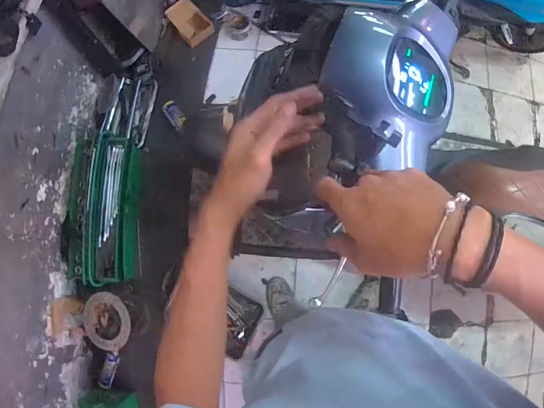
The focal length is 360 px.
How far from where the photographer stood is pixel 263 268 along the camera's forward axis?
1.50 m

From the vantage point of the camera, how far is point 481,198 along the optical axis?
2.491ft

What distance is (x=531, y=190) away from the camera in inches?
28.90

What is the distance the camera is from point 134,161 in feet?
4.65

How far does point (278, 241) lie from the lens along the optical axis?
1.45 m

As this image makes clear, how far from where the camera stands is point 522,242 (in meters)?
0.22

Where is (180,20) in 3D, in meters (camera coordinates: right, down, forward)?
(-0.514, -0.895, 1.615)

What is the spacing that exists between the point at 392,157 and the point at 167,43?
5.070 feet

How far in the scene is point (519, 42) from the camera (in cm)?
127.8

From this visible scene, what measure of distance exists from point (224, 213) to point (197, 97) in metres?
1.40

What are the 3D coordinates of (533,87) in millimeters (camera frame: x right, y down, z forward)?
(1386, -687, 1539)

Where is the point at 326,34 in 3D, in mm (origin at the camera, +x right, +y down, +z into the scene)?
(75, -283, 557)

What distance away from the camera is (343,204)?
0.977ft

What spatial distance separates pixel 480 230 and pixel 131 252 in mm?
1405

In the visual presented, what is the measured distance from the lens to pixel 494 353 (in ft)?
4.57
